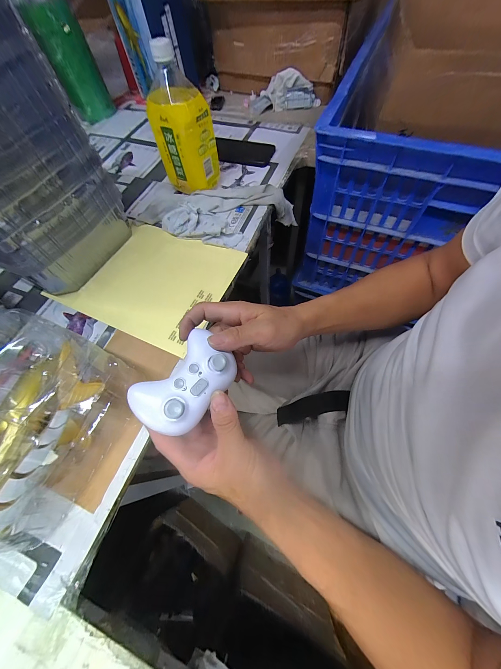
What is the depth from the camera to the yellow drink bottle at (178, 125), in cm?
42.3
